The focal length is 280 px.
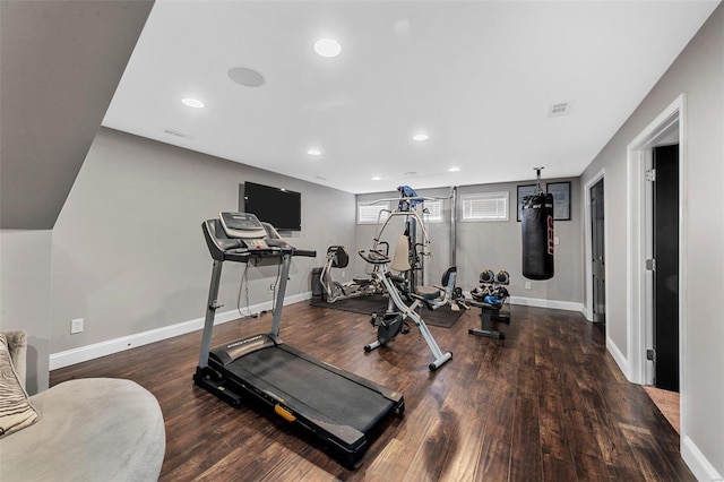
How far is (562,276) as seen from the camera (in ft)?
16.4

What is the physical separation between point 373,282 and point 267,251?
1.55 meters

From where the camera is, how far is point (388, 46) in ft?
5.30

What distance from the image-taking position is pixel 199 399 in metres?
2.21

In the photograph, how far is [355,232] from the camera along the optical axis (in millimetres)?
7180

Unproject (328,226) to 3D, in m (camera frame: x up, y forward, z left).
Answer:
(0.32, 6.23, 0.74)

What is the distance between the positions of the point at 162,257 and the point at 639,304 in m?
4.95

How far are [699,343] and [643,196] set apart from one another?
140 cm

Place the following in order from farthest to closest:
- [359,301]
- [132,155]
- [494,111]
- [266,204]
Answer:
[359,301]
[266,204]
[132,155]
[494,111]

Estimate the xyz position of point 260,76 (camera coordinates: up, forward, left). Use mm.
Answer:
(1141, 1939, 702)

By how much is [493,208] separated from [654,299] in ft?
11.3

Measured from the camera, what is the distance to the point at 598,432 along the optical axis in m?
1.83

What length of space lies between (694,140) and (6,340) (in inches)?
146

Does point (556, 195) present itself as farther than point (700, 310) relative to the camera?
Yes

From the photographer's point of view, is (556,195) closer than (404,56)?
No

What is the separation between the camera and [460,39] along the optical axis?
1.55 metres

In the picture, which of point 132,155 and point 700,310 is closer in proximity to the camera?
point 700,310

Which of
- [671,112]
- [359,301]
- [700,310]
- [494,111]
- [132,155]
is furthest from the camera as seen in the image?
[359,301]

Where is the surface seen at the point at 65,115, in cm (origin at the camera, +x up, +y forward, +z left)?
(53, 118, 125)

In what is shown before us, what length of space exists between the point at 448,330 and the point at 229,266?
10.8 ft

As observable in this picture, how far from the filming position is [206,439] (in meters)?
1.78

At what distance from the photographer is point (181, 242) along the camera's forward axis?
3.62 metres

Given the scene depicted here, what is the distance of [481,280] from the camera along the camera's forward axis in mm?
4875
